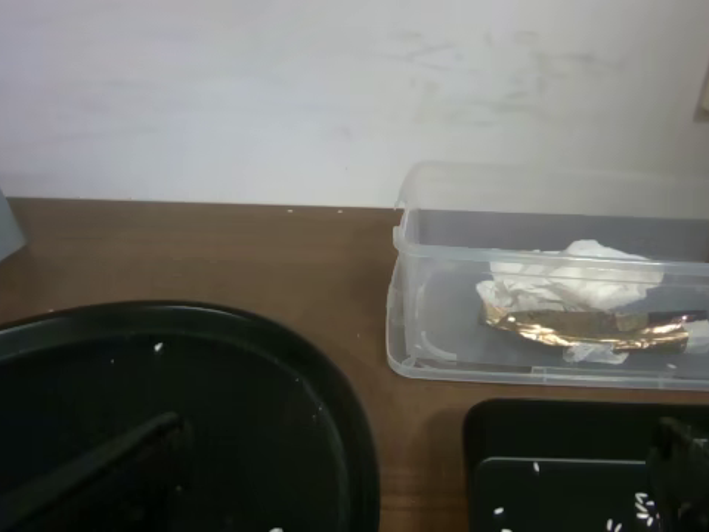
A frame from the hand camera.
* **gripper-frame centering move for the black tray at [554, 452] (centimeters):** right 8 and down 15
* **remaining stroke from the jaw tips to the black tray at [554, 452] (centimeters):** 15
